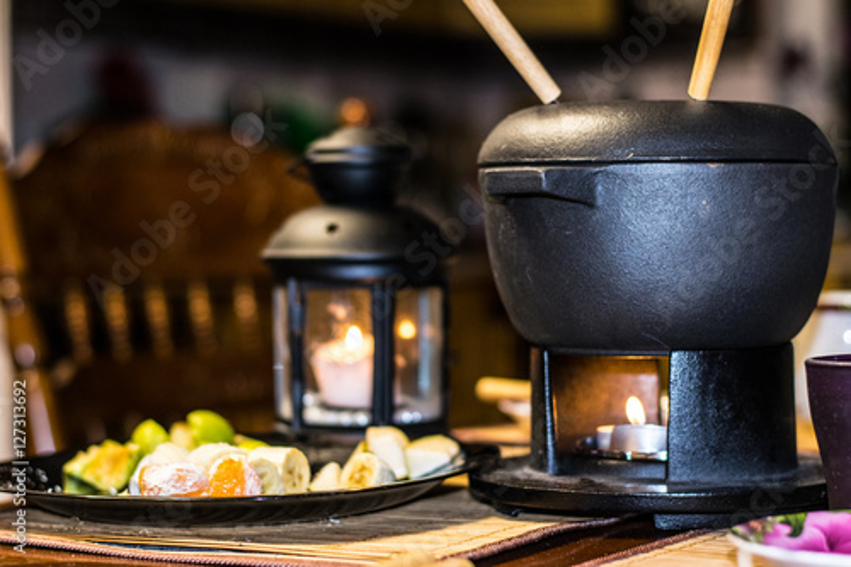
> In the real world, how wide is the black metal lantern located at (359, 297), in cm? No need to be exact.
Width-wise, the black metal lantern located at (359, 297) comes in at 11 centimetres.
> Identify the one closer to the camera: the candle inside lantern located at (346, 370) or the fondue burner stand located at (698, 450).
Measured from the camera, the closer of the candle inside lantern located at (346, 370) and the fondue burner stand located at (698, 450) is the fondue burner stand.
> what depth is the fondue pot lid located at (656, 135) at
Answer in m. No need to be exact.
Seen from the camera, the fondue pot lid located at (656, 135) lies at a depth of 1.02 metres.
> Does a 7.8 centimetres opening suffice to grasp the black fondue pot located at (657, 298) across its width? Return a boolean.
false
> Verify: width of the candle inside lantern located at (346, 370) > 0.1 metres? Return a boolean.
false
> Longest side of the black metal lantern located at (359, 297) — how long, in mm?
The physical length of the black metal lantern located at (359, 297) comes to roughly 202 millimetres.
